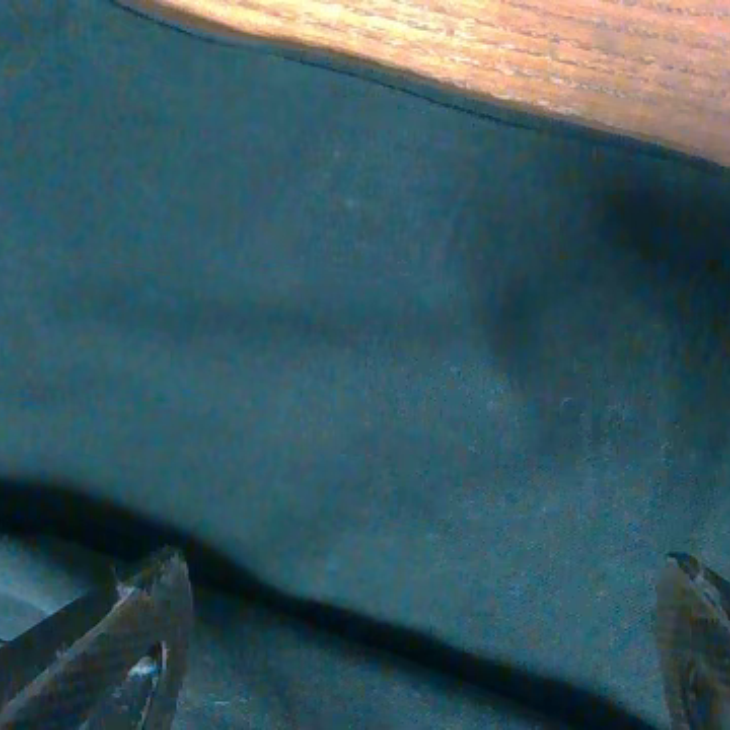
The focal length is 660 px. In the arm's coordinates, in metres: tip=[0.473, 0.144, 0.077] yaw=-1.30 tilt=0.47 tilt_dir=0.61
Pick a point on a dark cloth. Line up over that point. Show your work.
Dark cloth: at (432, 345)
Spot straight below the gripper: (478, 495)
Offset right in the picture ~ -0.013 m
Offset up in the picture ~ 0.041 m
Picture right, in the arm's axes = (cos(yaw), sin(yaw)) = (cos(-1.30), sin(-1.30)) = (0.267, -0.964)
Picture up, in the arm's axes = (-sin(yaw), cos(yaw)) = (0.964, 0.267)
Move = offset right * picture right + offset up * picture up = -0.013 * (0.267, -0.964) + 0.041 * (0.964, 0.267) = (0.036, 0.023) m
New position = tip + move = (0.473, 0.144) + (0.036, 0.023) = (0.509, 0.167) m
Length of the move = sqrt(0.036**2 + 0.023**2) = 0.043 m
Lined up already (within 0.02 m)? 0.043 >= 0.02, so no
